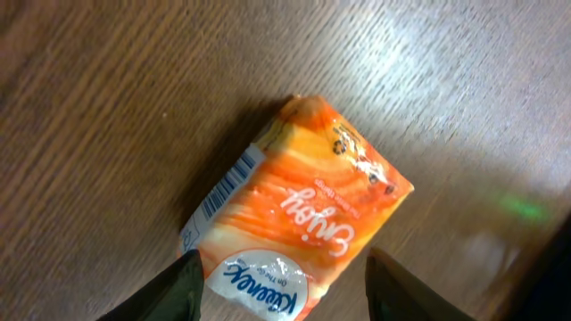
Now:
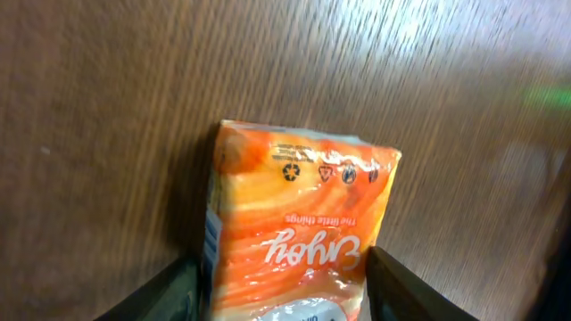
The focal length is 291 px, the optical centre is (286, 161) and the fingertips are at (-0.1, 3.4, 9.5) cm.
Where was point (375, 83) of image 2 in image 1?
[405, 148]
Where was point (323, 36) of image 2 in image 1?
[383, 102]
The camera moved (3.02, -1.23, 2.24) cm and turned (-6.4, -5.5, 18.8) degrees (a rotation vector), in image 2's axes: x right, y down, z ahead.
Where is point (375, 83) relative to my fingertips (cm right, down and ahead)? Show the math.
Same point in image 1: (405, 148)
Lens distortion: small
Without the rotation = (405, 148) rotated by (6.4, 5.5, -18.8) degrees = (424, 69)
Shift in x = 424 - 375 = 49 px
Pixels from centre = 424 - 286 = 138 px
Depth = (focal length * move right - pixels from centre * move ahead) / shift = (291 * 3.02 - 138 * 2.24) / 49 = (878.82 - 309.12) / 49 = 569.7 / 49 = 11.6 cm
Right of the camera = (x - centre x) * depth / focal length = (375 - 286) * 11.6 / 291 = 3.5 cm
Down from the camera = (y - centre y) * depth / focal length = (83 - 161) * 11.6 / 291 = -3.1 cm
Offset = (right, down, depth) - fingertips = (3.5, -3.1, 11.6) - (-0.1, 3.4, 9.5) = (3.6, -6.5, 2.1) cm
Between the fingers? no
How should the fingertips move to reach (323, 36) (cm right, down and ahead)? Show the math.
Same point in image 1: (383, 102)
Lens distortion: small
Without the rotation = (383, 102) rotated by (6.4, 5.5, -18.8) degrees = (387, 30)
Shift in x = 387 - 323 = 64 px
Pixels from centre = 387 - 286 = 101 px
Depth = (focal length * move right - pixels from centre * move ahead) / shift = (291 * 3.02 - 101 * 2.24) / 64 = (878.82 - 226.24) / 64 = 652.58 / 64 = 10.2 cm
Right of the camera = (x - centre x) * depth / focal length = (323 - 286) * 10.2 / 291 = 1.3 cm
Down from the camera = (y - centre y) * depth / focal length = (36 - 161) * 10.2 / 291 = -4.4 cm
Offset = (right, down, depth) - fingertips = (1.3, -4.4, 10.2) - (-0.1, 3.4, 9.5) = (1.4, -7.8, 0.7) cm
Between the fingers? no
